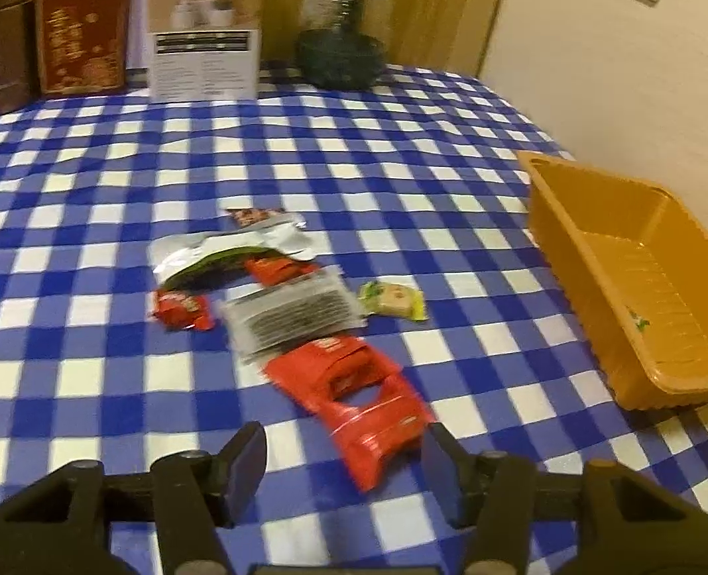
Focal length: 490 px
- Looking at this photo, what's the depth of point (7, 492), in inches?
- Approx. 7.6 inches.
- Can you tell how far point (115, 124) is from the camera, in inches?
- Approx. 19.1 inches.
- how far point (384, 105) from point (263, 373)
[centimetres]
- Approx. 46.0 centimetres.
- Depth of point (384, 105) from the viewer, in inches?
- Approx. 24.5 inches.
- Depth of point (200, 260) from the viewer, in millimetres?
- Approx. 313 millimetres.
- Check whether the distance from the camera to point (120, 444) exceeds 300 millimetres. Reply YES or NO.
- NO.
